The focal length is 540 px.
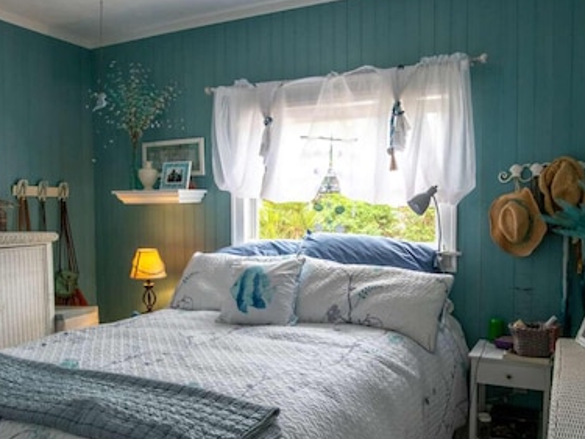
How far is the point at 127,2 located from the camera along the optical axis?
3561 mm

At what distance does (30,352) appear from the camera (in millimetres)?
2162

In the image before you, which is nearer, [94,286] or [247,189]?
[247,189]

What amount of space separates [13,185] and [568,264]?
3478 mm

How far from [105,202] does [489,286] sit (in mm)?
2905

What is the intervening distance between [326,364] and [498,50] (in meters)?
1.94

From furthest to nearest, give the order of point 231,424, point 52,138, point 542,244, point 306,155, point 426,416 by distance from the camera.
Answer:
point 52,138
point 306,155
point 542,244
point 426,416
point 231,424

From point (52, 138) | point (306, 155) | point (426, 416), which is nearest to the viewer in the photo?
point (426, 416)

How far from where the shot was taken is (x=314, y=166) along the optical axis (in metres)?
3.28

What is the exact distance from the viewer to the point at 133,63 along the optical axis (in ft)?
13.5

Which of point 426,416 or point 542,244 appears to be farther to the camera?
point 542,244

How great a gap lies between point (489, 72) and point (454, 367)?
61.1 inches

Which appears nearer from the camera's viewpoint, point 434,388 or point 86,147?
point 434,388

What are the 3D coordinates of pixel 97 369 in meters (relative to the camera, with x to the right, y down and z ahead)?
(-0.67, 0.52, 1.91)

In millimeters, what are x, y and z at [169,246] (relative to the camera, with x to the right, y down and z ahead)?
(-876, 195, 3946)

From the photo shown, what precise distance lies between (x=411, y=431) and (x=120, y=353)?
44.9 inches

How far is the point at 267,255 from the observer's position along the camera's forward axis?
3.09 m

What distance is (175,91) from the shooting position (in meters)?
3.92

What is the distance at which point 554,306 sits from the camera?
2675 mm

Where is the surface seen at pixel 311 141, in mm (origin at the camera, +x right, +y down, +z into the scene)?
(117, -465, 3281)

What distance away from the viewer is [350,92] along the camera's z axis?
10.4ft

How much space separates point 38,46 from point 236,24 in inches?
56.2

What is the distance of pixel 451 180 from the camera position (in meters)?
2.84
